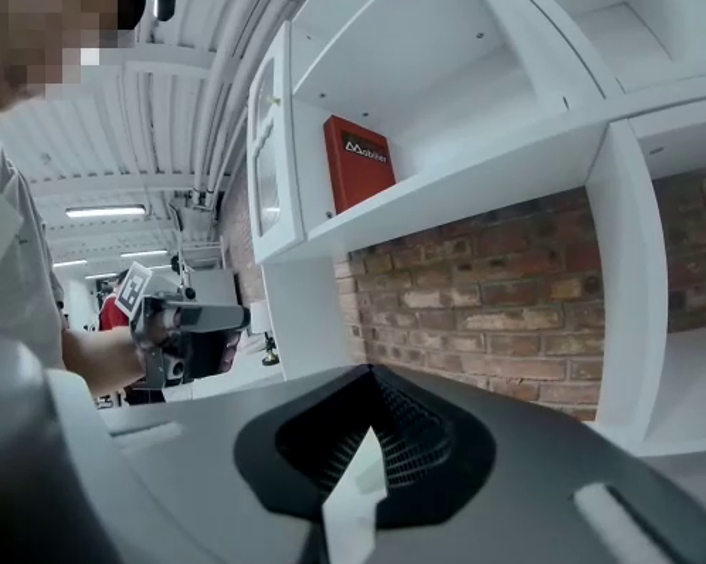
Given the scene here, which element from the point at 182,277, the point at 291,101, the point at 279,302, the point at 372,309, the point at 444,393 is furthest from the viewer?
the point at 182,277

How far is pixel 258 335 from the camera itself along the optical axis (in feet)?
5.66

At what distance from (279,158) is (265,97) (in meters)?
0.31

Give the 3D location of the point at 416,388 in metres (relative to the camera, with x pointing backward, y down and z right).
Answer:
(-0.083, 0.045, 0.025)

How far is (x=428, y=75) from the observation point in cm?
31.7

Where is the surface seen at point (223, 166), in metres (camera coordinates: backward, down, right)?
(-1.853, -1.134, -1.344)

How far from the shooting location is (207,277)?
220.8 cm

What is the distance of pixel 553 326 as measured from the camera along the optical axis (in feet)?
1.05

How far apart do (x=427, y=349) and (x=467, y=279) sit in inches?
9.36

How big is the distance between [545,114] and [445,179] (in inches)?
11.17

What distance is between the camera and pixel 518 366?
0.39 meters

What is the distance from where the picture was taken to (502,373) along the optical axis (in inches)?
16.39

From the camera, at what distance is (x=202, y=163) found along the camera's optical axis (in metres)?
1.95

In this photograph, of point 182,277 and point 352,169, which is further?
point 182,277

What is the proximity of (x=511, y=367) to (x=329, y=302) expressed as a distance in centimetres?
55.1

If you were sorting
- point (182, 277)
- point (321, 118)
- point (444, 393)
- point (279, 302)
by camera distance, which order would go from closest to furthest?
point (444, 393) → point (321, 118) → point (279, 302) → point (182, 277)

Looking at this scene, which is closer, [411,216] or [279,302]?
[411,216]

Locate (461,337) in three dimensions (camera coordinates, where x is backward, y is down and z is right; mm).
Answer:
(-488, 144, 267)

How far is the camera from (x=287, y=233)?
37.7 cm

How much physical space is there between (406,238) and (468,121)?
1.076 ft

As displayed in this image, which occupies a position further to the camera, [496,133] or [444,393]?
[496,133]

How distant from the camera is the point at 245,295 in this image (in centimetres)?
222.0

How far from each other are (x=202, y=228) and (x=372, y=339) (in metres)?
4.53
